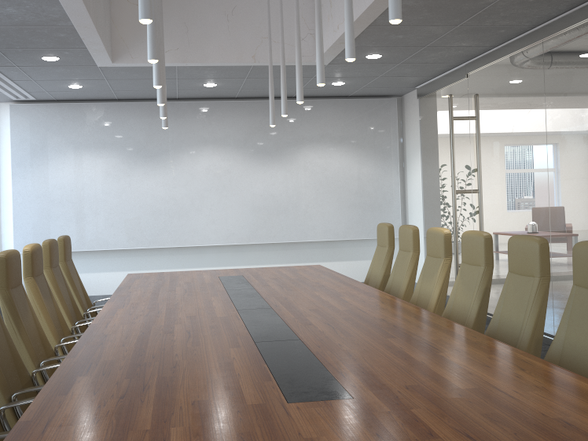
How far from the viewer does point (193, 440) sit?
234 cm

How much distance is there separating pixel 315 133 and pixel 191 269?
3.19 meters

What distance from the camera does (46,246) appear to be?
6.24 metres

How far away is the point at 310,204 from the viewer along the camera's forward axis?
1213cm

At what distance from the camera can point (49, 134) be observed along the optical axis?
1139 cm

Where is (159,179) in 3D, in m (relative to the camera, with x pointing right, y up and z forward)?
(-2.27, 0.69, 11.70)

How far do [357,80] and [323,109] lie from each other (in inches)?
60.6

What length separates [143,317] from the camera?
494cm

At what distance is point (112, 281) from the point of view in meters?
11.8

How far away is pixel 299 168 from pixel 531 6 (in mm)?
5847

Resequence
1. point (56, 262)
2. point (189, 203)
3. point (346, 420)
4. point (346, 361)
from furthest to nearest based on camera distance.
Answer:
point (189, 203)
point (56, 262)
point (346, 361)
point (346, 420)

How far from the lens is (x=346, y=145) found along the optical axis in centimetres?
1221

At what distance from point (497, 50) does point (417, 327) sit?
5.46 metres

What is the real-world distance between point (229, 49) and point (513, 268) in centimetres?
535

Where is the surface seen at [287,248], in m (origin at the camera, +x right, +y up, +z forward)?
(-0.12, -0.48, 12.29)

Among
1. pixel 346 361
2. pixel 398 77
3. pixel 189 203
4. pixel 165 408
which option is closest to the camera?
pixel 165 408

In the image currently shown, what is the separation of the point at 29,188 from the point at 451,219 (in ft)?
22.3

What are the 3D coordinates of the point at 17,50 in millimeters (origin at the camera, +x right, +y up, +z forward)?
(-3146, 1932, 7777)

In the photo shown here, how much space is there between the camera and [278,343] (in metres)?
3.88

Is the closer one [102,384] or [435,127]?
[102,384]

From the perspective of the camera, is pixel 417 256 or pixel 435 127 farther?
pixel 435 127

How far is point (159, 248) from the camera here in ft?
39.1

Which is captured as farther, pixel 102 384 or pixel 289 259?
pixel 289 259
